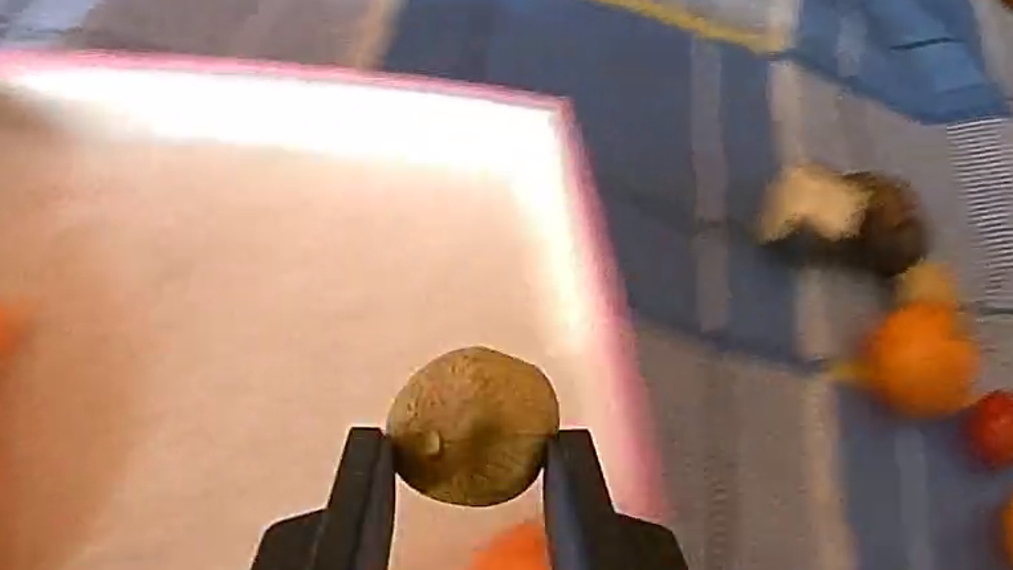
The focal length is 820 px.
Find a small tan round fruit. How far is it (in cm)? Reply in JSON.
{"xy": [474, 418], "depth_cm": 11.7}
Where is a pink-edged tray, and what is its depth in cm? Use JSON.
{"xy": [231, 251], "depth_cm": 22.0}
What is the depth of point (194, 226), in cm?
22.2
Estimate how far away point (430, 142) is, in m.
0.247
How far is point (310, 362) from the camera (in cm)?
20.8
